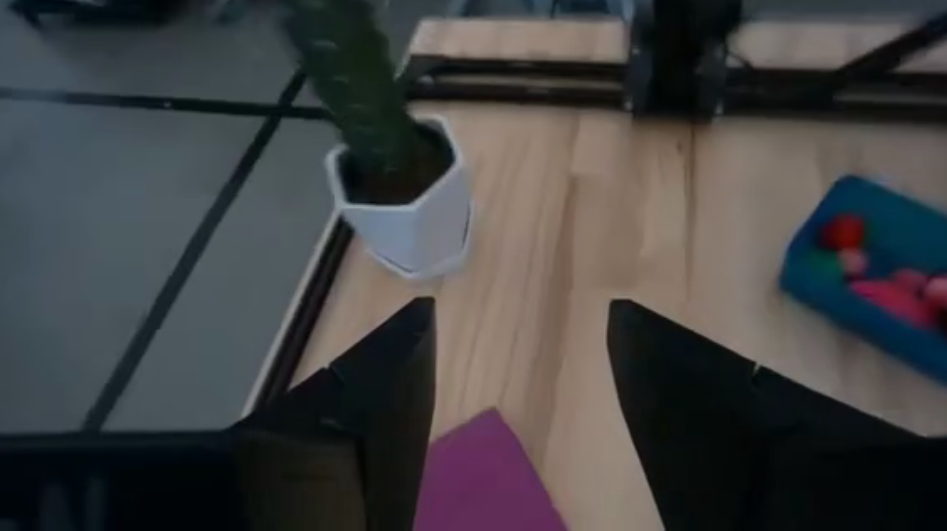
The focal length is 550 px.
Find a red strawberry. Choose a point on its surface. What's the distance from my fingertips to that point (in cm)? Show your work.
Where the fingertips would meet: at (523, 329), depth: about 11.0 cm
Red strawberry: at (841, 236), depth: about 53.6 cm
Forward = object depth - fingertip depth = 53.6 - 11.0 = 42.6 cm
Right of the fingertips: about 35.6 cm
Down from the fingertips: about -1.7 cm
Total distance = sqrt(forward^2 + right^2 + down^2) = sqrt(42.6^2 + 35.6^2 + (-1.7)^2) = 55.5 cm
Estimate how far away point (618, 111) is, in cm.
72.6
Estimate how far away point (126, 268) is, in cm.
181.8
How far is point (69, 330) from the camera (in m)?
1.705
